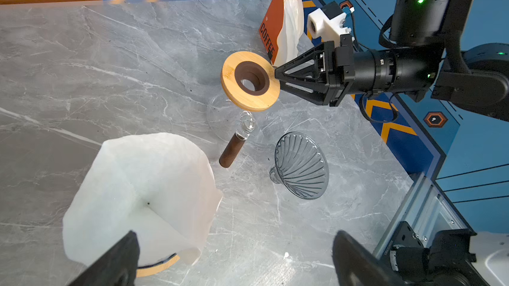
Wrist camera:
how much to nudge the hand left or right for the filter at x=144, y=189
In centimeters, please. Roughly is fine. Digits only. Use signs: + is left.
+10
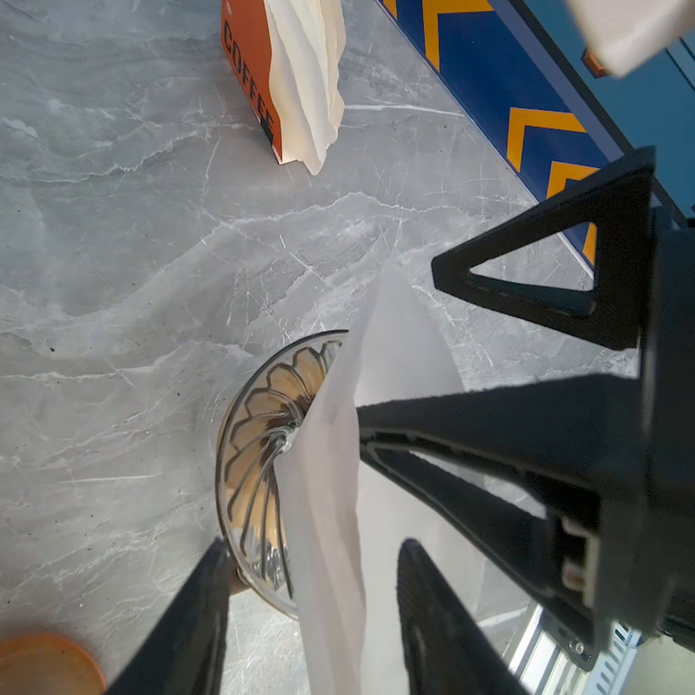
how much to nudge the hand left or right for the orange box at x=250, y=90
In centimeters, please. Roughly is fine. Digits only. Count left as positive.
+5
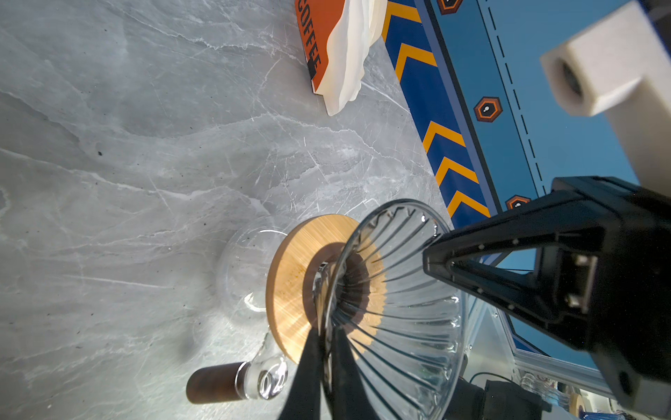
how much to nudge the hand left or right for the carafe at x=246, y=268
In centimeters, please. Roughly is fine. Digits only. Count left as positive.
+8
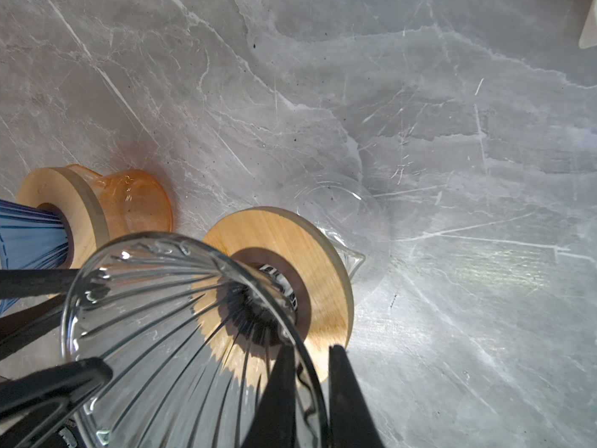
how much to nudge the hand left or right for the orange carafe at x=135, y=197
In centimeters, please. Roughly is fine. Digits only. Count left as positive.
+20
